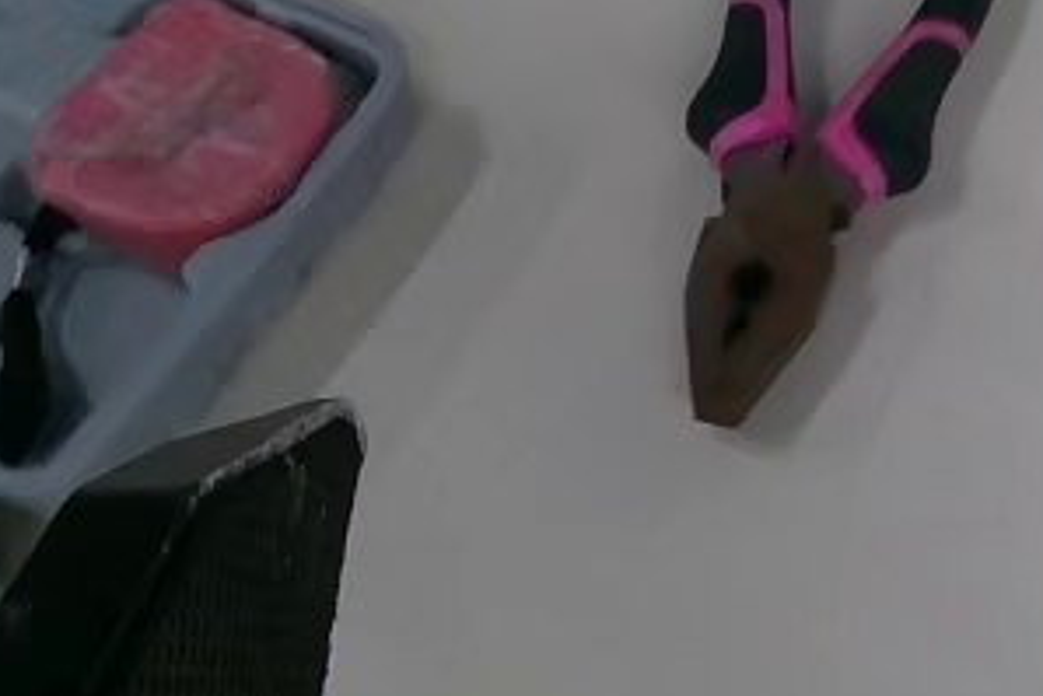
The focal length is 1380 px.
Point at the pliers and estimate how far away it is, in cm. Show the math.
Position in the image: (792, 190)
Edge pixels: (703, 86), (928, 162)
Size in pixels = √((928 − 703)² + (162 − 86)²) = 237 px
Real size ≈ 4.8 cm
Distance from the camera = focal length × real size ÷ size in pixels = 1380 × 4.8 ÷ 237 = 27.9 cm
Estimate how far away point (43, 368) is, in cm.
26.0
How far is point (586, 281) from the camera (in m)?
0.270
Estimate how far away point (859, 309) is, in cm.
26.1
